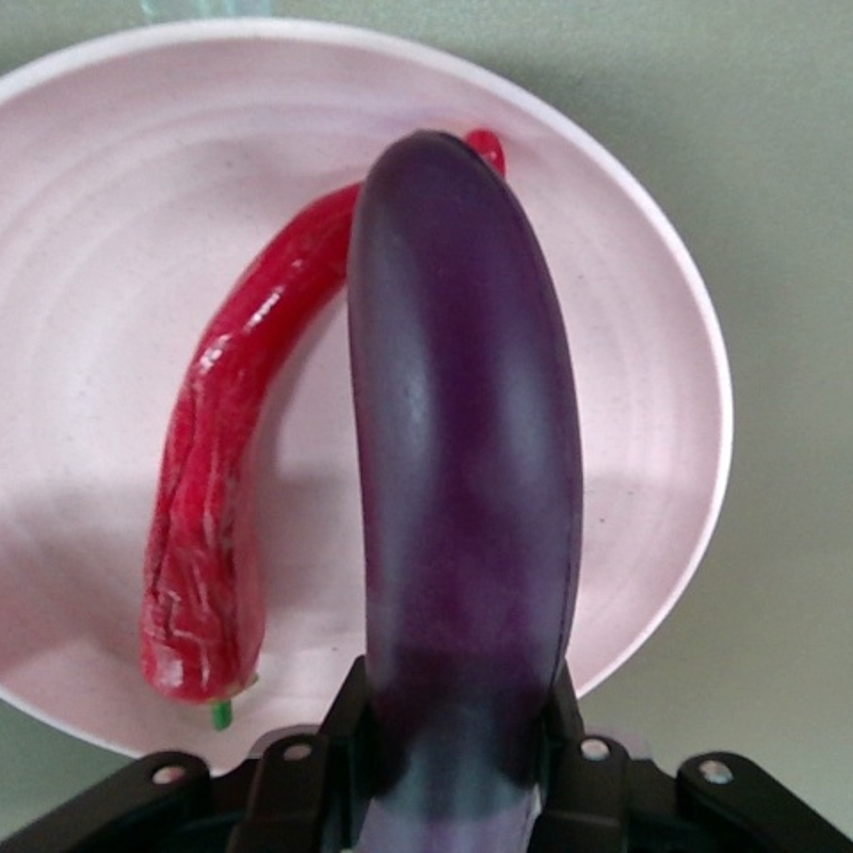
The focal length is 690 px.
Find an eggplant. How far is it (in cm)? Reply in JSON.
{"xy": [468, 430], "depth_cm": 9.9}
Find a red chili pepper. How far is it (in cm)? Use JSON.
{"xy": [203, 596], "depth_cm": 16.8}
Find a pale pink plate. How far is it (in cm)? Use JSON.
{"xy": [109, 185], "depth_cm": 13.9}
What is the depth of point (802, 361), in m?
0.193
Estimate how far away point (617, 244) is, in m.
0.153
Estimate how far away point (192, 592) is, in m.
0.167
